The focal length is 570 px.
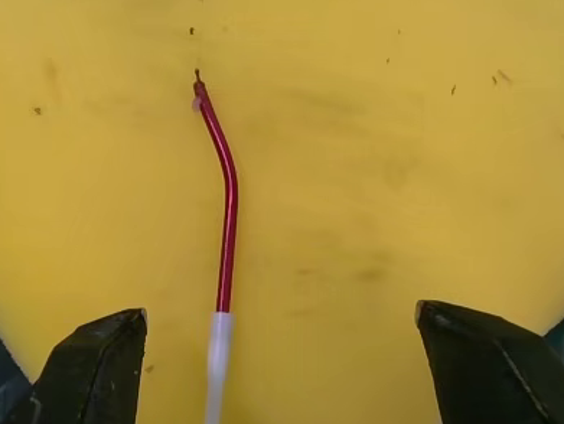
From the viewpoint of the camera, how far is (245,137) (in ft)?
0.480

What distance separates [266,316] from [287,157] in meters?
0.041

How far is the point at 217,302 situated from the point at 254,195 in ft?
0.093

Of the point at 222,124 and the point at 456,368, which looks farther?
the point at 222,124

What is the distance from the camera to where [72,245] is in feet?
0.433

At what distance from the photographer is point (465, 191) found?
152 mm

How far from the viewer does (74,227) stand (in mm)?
133

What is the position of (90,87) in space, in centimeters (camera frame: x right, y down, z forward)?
(-4.9, -3.2, 14.4)

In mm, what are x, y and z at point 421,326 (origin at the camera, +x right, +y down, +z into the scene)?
(26, 22, 107)

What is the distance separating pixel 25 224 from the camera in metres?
0.132

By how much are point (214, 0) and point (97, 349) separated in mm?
109

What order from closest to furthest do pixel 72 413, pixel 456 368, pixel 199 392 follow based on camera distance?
pixel 72 413 → pixel 456 368 → pixel 199 392

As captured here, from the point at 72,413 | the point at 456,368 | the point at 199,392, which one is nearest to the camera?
the point at 72,413

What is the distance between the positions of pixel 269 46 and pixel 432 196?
0.058 metres

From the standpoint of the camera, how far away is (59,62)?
14.5 centimetres

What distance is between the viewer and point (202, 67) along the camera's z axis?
0.150 meters

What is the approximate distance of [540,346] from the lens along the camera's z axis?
0.079 m

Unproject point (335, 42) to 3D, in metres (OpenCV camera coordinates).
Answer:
(0.014, -0.045, 0.158)

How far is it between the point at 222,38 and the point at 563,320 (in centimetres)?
11.6

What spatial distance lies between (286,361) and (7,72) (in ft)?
0.329

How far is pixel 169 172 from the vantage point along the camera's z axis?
0.461 ft

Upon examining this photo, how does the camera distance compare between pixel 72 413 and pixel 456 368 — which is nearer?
pixel 72 413
